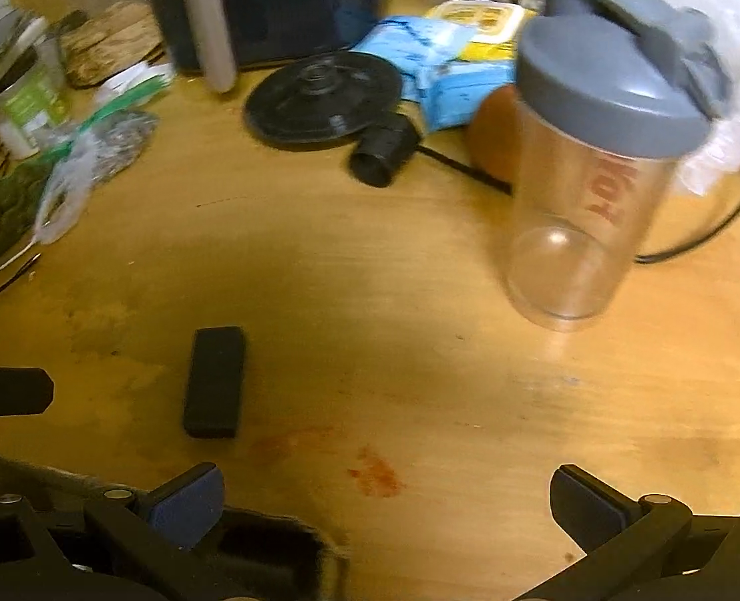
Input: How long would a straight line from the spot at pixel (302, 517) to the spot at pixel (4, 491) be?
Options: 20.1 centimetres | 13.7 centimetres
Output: 20.1 centimetres
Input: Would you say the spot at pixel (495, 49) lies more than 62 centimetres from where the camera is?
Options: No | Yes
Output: No
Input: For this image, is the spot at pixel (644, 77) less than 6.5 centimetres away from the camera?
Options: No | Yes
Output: No
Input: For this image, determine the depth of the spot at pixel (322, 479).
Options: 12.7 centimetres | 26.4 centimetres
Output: 26.4 centimetres
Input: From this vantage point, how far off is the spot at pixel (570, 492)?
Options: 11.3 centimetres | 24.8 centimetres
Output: 11.3 centimetres
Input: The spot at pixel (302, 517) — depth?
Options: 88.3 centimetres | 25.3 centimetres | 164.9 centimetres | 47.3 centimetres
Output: 25.3 centimetres
